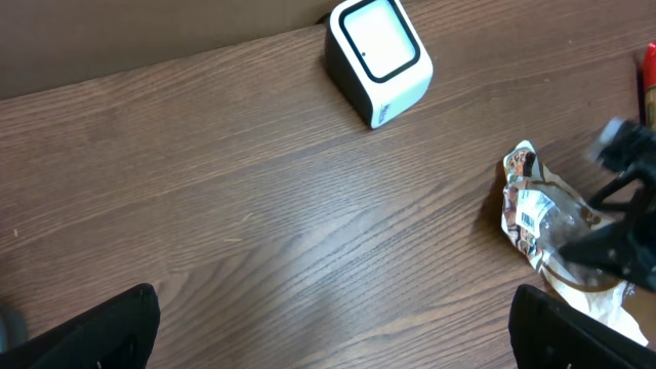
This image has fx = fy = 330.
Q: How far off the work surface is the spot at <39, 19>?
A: 0.081 meters
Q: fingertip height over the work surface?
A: 0.266 meters
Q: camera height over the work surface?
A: 0.366 meters
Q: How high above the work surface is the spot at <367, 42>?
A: 0.079 meters
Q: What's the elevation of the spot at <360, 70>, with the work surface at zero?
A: 0.072 meters
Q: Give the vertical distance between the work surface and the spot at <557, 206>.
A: 0.033 meters
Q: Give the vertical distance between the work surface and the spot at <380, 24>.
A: 0.082 meters
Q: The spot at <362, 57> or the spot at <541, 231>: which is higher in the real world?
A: The spot at <362, 57>
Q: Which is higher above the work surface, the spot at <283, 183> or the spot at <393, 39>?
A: The spot at <393, 39>
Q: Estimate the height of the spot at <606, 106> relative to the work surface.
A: 0.000 meters
